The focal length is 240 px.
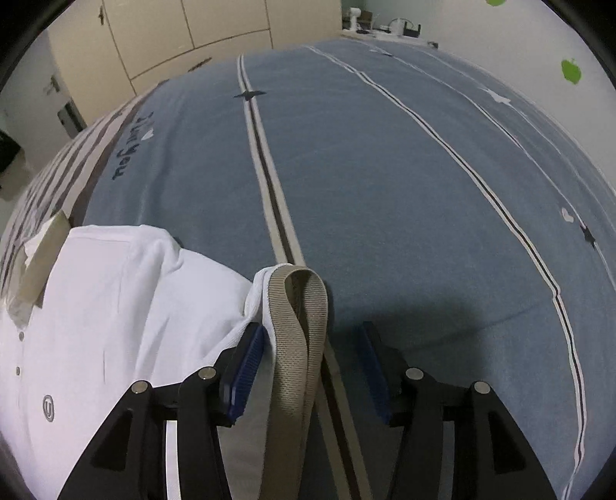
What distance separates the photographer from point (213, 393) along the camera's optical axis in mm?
69

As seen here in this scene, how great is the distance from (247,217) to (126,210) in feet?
0.48

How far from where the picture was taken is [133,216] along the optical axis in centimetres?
17.7

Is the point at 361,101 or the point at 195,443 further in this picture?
the point at 361,101

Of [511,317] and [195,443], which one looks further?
[511,317]

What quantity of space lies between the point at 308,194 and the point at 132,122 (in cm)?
45.4

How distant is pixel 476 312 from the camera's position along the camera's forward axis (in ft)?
0.39

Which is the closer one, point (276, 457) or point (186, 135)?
point (276, 457)

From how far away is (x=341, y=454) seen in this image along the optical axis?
0.301 feet

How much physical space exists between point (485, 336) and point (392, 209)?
105mm

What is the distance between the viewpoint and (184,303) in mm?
131

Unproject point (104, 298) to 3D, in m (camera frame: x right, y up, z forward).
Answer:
(-0.161, -0.024, 0.136)

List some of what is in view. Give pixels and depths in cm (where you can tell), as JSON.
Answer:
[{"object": "shirt", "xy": [96, 307]}, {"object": "bedspread", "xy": [385, 173], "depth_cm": 17.2}]

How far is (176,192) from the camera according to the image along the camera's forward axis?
18.3 cm

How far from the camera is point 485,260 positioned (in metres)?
0.13

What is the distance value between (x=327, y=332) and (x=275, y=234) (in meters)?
0.07

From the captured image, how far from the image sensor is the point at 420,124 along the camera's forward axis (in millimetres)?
209

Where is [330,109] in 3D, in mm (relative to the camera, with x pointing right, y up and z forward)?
(25, 181, 227)
